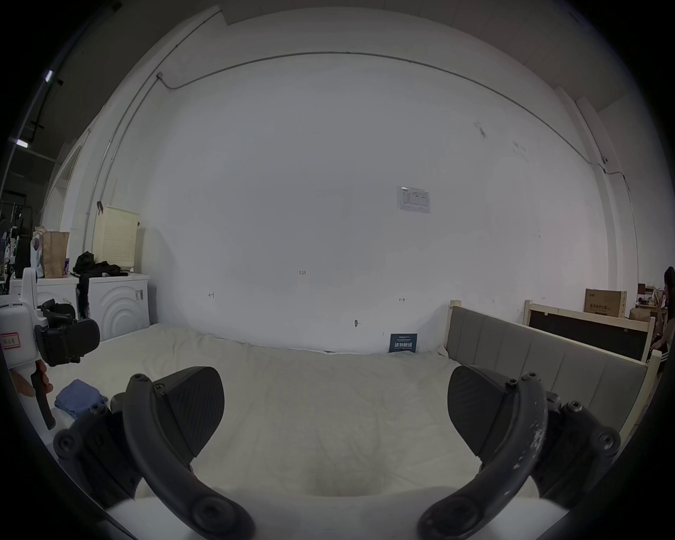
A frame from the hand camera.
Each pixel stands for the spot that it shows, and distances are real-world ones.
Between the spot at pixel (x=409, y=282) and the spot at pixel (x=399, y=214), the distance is 0.428 metres.
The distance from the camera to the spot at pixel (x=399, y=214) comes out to 1.180 metres.
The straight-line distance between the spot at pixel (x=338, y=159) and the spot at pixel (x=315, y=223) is 0.470 metres.
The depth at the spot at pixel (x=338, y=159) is 1.186 metres.
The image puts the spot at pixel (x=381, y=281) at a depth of 1.175 metres.
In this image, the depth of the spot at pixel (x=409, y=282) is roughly 1.172 metres.
